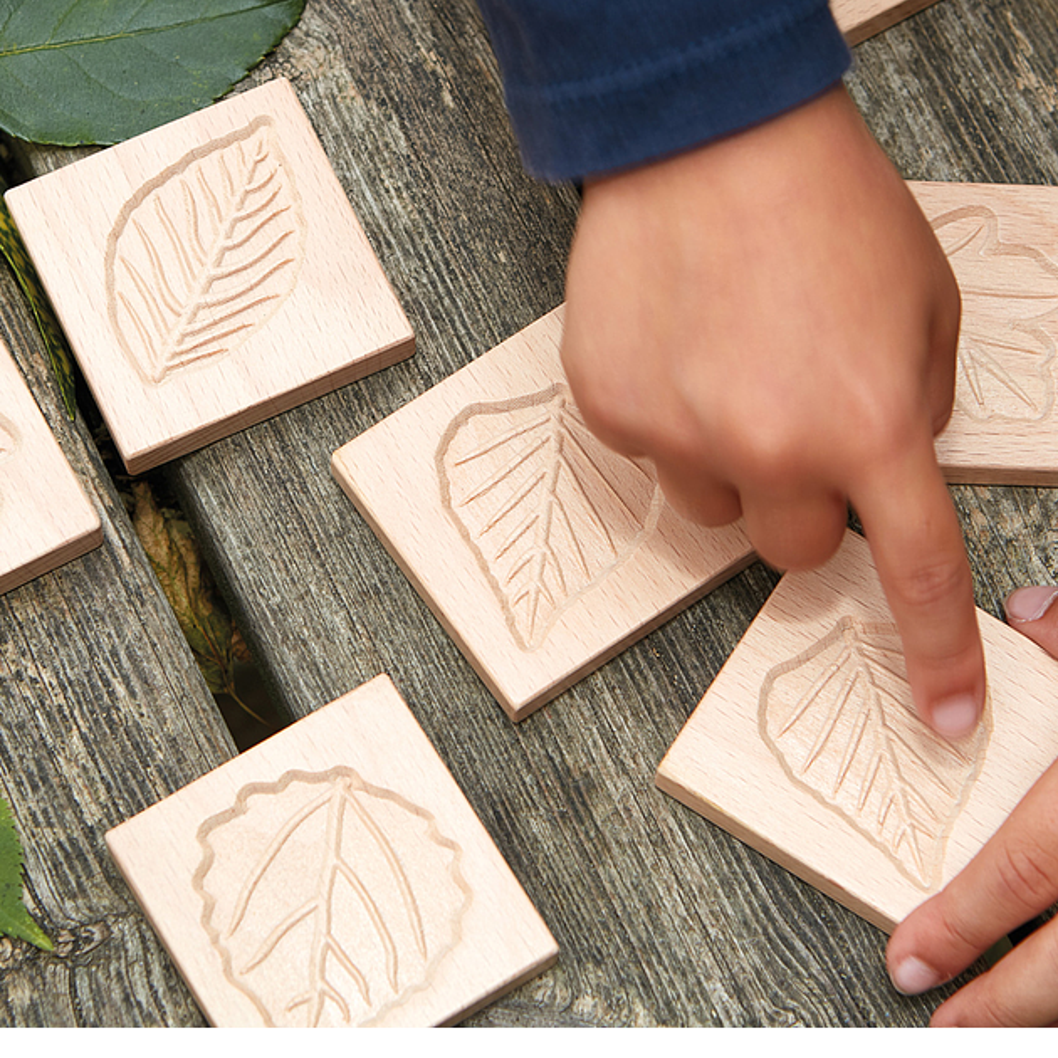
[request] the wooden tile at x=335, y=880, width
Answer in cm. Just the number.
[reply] 7.6
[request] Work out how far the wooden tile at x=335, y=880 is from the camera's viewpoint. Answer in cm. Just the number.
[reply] 41.7
